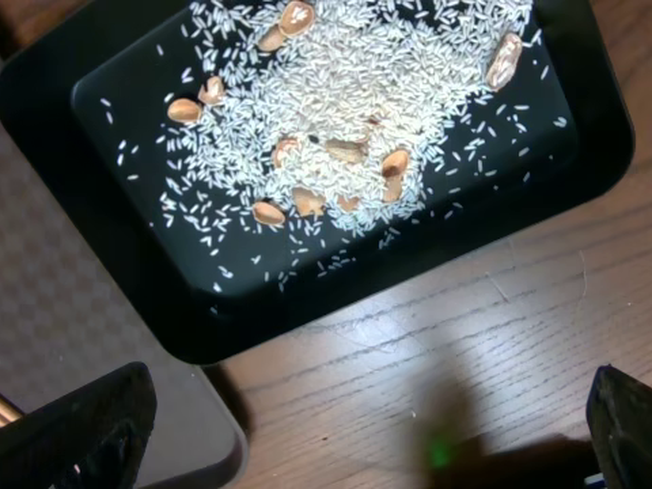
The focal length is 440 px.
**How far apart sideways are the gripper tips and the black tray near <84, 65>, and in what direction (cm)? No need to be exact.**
Roughly 15 centimetres to the left for the black tray near <84, 65>.

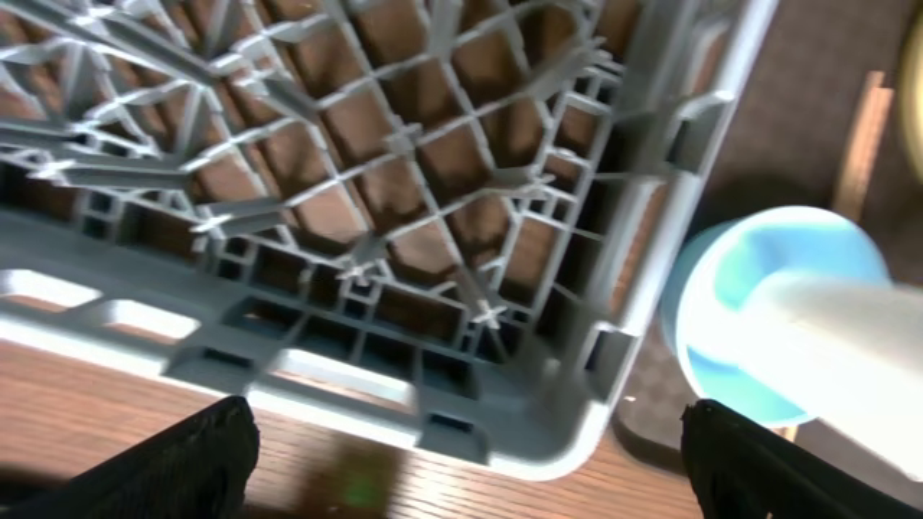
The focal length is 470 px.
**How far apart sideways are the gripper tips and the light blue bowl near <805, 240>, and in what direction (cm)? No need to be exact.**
Roughly 19 centimetres to the right for the light blue bowl near <805, 240>.

